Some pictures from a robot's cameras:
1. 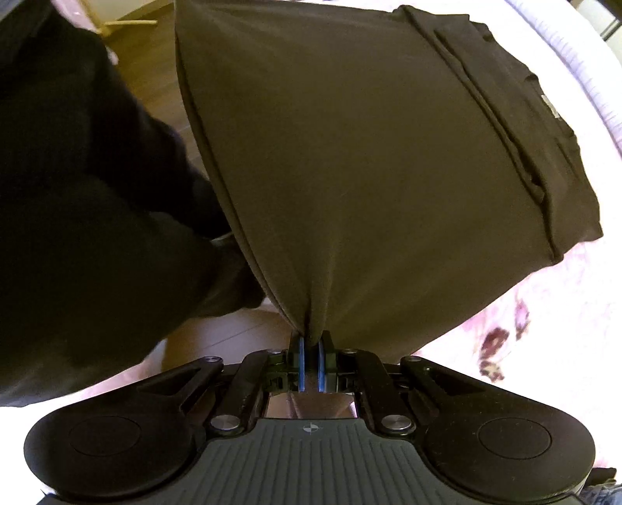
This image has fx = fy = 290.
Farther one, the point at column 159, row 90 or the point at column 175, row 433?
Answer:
The point at column 159, row 90 is the more distant one.
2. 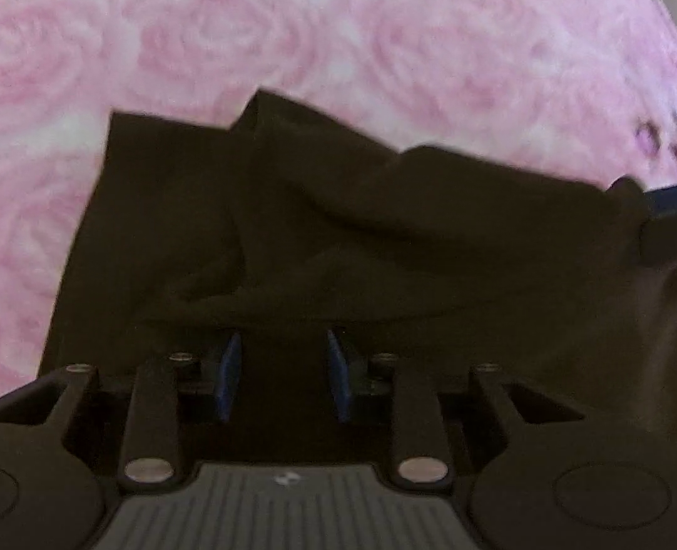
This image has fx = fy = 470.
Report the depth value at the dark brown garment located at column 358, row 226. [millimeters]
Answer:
182 millimeters or so.
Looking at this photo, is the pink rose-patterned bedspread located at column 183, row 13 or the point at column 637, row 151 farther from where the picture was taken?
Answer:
the point at column 637, row 151
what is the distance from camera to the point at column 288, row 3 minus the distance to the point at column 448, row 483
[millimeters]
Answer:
By about 167 millimeters.
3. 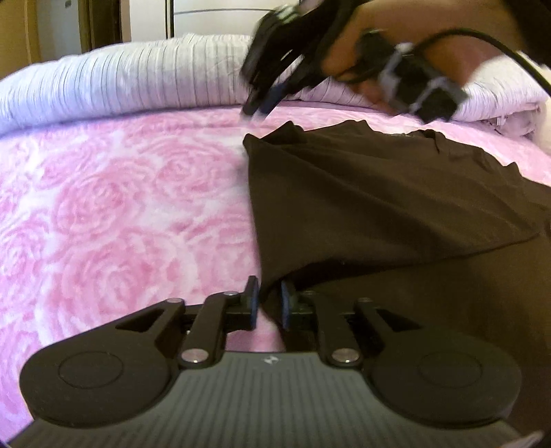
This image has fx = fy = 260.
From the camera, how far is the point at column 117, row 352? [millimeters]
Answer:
Roughly 56 millimeters.
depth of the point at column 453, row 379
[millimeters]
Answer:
46 millimeters from the camera.
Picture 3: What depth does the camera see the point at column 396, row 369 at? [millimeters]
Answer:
55 millimeters, roughly.
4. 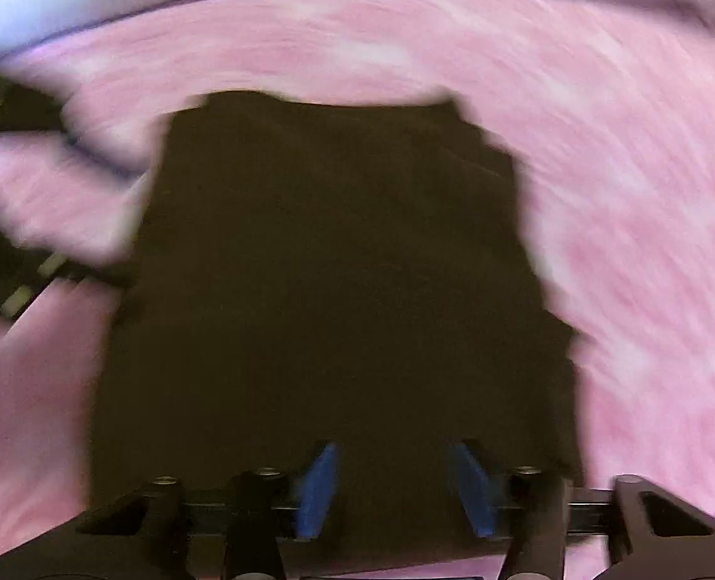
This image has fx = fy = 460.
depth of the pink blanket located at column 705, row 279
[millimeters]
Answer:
Estimated at 240 millimeters.
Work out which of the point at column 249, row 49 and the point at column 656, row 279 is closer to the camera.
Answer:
It looks like the point at column 656, row 279 is nearer.
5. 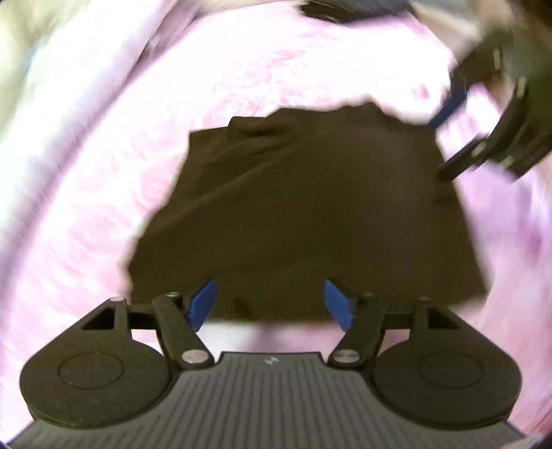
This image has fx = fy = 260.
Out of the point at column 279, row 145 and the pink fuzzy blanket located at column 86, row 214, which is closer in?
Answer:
Closer: the point at column 279, row 145
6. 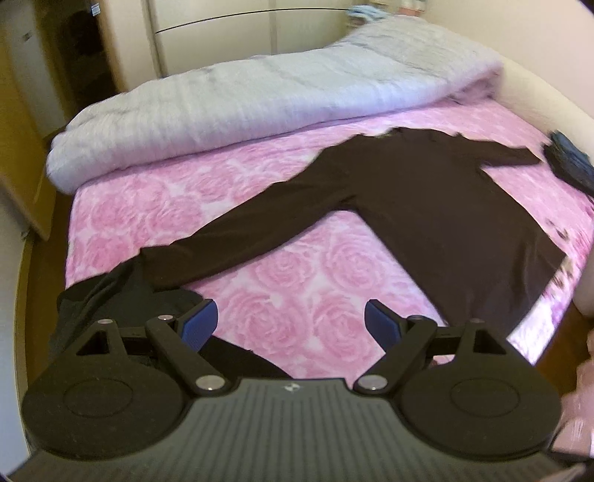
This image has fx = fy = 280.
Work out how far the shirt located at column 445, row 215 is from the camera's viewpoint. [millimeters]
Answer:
Its depth is about 553 millimeters.
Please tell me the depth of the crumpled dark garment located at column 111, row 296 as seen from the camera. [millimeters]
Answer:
The crumpled dark garment located at column 111, row 296 sits about 373 millimeters away.
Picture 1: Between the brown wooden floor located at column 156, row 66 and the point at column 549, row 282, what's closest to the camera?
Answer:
The point at column 549, row 282.
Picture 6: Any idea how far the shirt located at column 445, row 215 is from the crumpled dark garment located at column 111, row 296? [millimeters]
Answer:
My estimate is 674 millimeters.
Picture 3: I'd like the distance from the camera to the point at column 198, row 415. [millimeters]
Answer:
Looks like 43 millimeters.
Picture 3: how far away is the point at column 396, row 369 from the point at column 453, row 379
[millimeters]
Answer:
It comes to 17 millimeters.
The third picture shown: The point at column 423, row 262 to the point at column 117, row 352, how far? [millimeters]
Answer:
Roughly 188 millimeters in a straight line.
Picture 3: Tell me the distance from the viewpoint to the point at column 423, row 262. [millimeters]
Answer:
About 165 millimeters.
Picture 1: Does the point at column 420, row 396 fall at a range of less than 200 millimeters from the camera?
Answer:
yep
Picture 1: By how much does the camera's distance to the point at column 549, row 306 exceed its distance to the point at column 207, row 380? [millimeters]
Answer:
180 millimeters more distance.
